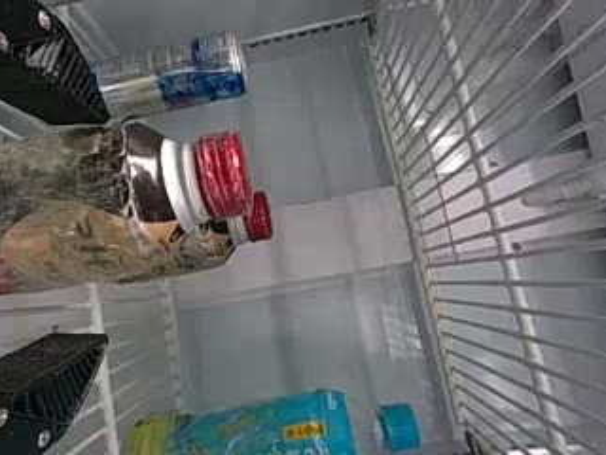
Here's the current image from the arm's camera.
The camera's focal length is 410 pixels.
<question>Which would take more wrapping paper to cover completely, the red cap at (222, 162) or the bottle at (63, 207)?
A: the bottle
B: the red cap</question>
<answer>A</answer>
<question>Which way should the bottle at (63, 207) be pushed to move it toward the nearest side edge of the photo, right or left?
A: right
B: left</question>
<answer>B</answer>
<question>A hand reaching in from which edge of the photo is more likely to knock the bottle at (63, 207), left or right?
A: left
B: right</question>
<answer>A</answer>
